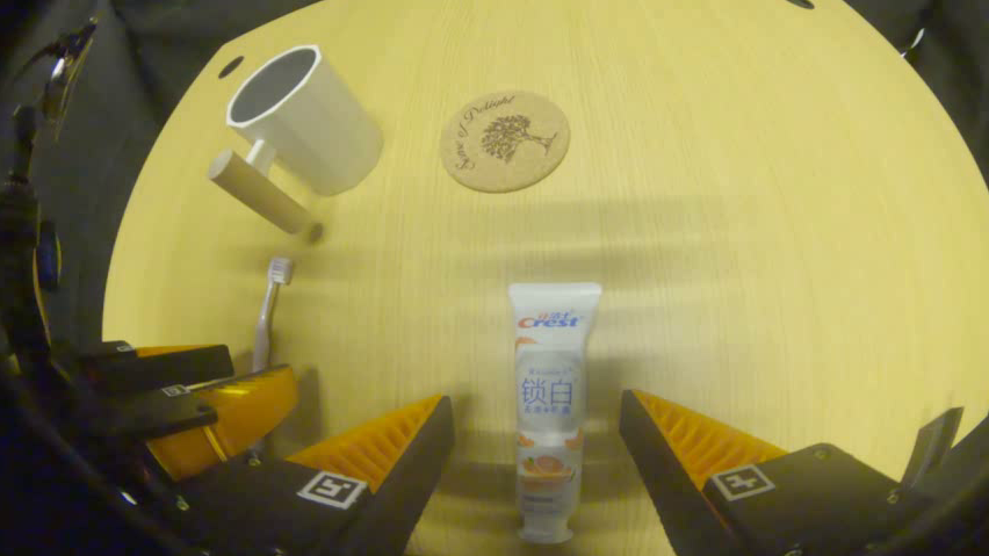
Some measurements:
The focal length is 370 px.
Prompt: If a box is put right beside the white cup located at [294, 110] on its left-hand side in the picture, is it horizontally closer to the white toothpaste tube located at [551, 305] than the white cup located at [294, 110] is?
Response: No

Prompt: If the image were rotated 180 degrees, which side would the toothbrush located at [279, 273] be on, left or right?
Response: Right

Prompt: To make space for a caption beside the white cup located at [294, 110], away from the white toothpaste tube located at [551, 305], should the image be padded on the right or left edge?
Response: Left

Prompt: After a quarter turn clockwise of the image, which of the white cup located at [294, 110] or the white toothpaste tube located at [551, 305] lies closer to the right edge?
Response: The white cup

